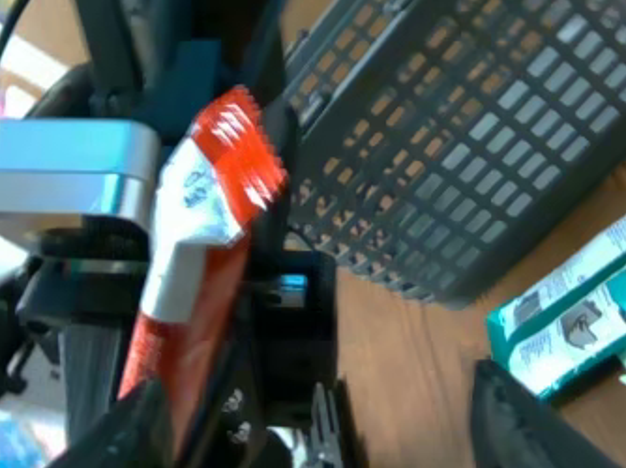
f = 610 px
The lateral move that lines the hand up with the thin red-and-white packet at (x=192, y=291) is 2 cm left.
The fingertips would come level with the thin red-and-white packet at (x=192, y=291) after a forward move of 1 cm.
